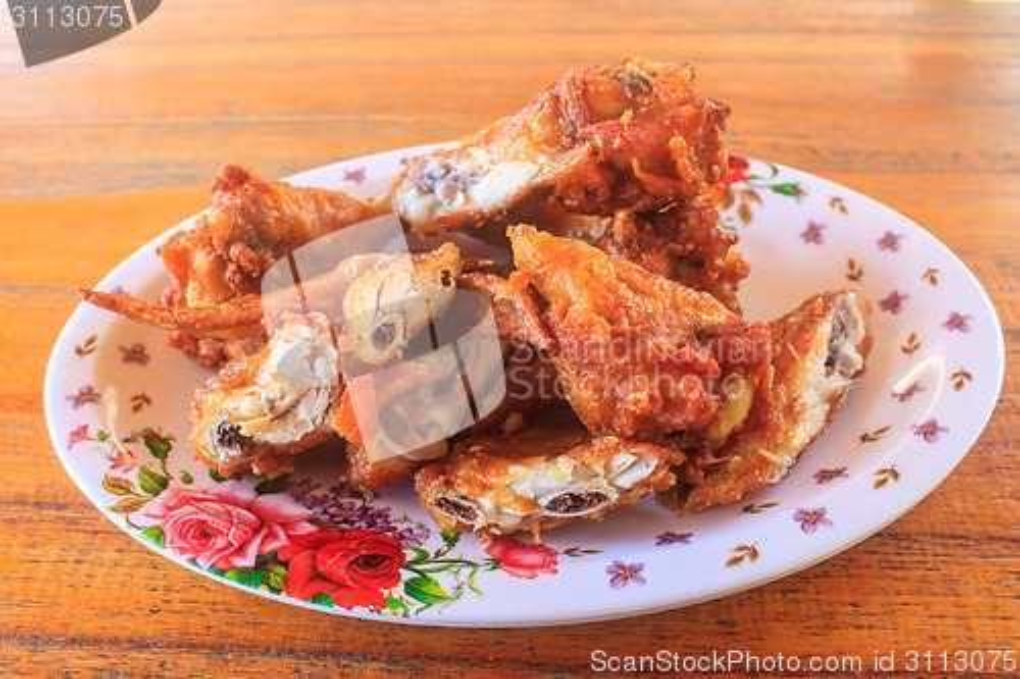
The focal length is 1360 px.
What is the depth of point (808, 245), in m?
0.419
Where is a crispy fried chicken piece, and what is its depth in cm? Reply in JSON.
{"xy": [327, 292], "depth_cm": 34.9}
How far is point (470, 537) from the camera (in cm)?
32.9
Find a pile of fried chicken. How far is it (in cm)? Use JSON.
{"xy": [551, 317], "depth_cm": 32.8}
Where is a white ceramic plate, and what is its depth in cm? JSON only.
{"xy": [584, 557], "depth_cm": 31.7}
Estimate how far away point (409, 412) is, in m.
0.337
